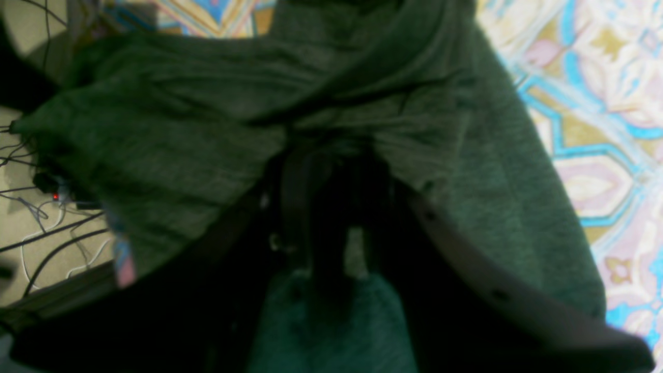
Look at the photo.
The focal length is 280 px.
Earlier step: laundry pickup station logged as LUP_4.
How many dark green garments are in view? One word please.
One
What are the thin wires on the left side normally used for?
They carry power or signals between electrical devices.
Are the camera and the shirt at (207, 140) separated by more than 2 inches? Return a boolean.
true
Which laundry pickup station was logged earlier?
Station LUP_4
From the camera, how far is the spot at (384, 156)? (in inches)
4.5 inches
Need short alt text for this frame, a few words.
Crumpled dark green fabric on patterned cloth
